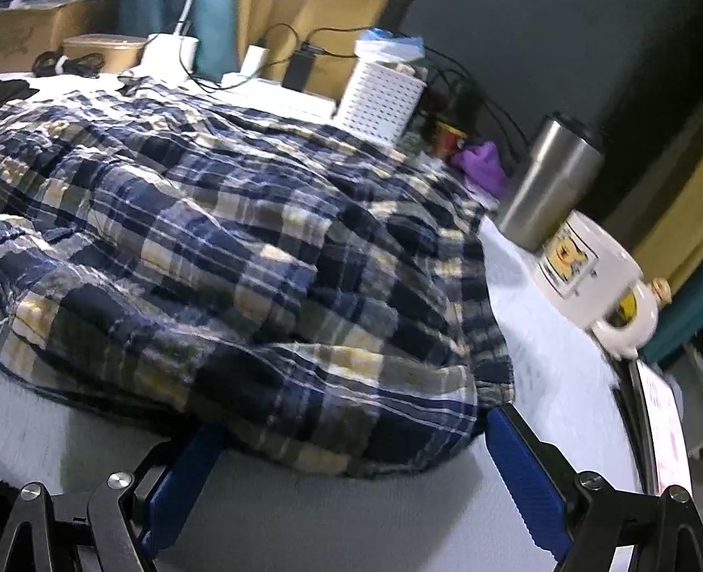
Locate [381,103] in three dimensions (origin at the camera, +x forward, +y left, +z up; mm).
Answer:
(452, -42, 263)

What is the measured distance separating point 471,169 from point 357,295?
1.320 ft

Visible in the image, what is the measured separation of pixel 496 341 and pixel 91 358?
0.565ft

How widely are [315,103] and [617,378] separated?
550mm

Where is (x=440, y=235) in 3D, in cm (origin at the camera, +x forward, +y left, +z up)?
(21.1, -5.5, 3.2)

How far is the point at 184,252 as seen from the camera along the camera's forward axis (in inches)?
5.05

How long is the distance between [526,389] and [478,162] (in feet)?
1.18

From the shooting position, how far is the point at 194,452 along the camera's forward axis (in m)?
0.08

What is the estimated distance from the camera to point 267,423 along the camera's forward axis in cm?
9.8

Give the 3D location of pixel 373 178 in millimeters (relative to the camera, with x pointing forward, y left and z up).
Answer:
(266, -17, 85)

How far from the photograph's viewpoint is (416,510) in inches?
4.42

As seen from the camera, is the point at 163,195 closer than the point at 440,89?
Yes

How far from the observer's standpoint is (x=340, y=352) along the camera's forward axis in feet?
0.41

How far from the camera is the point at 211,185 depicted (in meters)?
0.18

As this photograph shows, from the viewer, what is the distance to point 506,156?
1.928ft

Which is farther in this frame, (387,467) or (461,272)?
(461,272)

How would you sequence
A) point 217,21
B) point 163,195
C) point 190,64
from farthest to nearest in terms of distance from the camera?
point 190,64 > point 217,21 > point 163,195

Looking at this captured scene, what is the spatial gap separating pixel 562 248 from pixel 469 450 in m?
0.24

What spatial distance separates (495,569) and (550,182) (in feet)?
1.20

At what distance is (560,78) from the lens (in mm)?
478

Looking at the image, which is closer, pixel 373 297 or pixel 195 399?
pixel 195 399

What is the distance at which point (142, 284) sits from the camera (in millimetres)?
126

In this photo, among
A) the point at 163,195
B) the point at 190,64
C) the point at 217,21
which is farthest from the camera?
the point at 190,64
